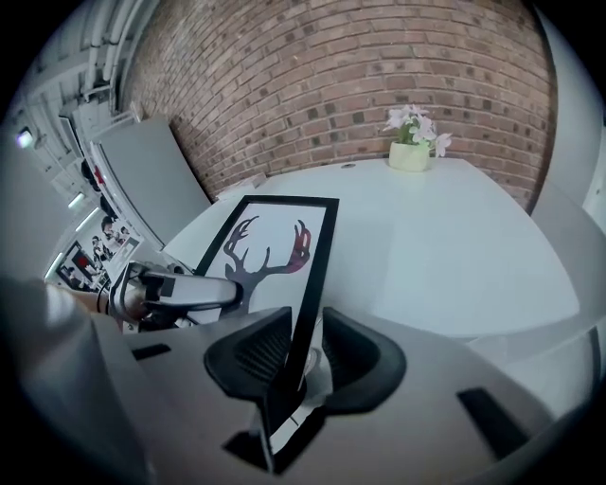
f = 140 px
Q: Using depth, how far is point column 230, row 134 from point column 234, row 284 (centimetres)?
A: 89.7
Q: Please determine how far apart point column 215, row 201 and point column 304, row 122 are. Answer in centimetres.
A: 101.2
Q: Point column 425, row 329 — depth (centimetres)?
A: 10.4
